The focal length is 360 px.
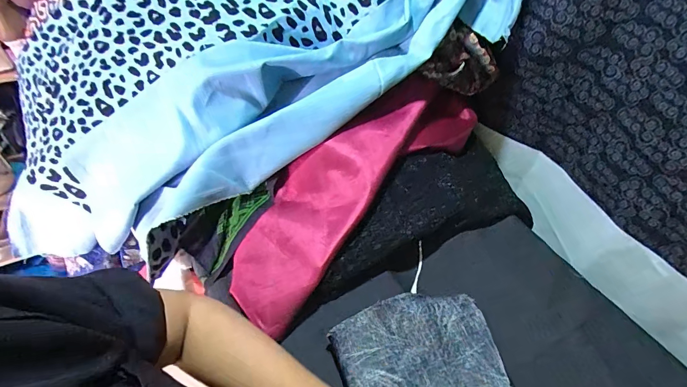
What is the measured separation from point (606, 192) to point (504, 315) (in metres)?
0.331

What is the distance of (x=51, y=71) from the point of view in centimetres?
60.0

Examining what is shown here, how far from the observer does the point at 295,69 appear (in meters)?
0.507

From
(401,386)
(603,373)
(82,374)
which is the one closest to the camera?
(82,374)

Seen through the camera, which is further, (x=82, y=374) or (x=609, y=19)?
(x=609, y=19)

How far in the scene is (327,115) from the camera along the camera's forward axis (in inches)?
19.76

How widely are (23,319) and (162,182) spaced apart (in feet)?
1.038

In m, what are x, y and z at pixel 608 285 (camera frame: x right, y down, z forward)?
(0.495, 0.171, 0.668)

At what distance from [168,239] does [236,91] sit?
0.219 m

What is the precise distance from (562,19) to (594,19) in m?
0.046

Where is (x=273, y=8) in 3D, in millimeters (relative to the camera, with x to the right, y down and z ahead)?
(-104, -273, 531)

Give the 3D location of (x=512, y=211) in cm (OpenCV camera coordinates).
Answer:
(28.1, 3.1, 59.6)

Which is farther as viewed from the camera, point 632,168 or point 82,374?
point 632,168

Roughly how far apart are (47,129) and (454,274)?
2.257ft

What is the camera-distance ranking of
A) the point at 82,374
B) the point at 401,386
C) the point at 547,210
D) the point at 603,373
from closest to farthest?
the point at 82,374 < the point at 401,386 < the point at 603,373 < the point at 547,210

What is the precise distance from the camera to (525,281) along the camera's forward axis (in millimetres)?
504

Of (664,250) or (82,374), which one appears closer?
(82,374)

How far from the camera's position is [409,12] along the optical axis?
0.534 meters

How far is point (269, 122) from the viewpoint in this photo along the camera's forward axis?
484 millimetres

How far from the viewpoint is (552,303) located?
1.597 ft

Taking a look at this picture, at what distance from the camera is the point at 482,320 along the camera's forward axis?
18.31 inches

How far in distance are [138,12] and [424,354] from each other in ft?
2.044

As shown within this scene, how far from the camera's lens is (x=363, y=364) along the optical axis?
40.2 centimetres
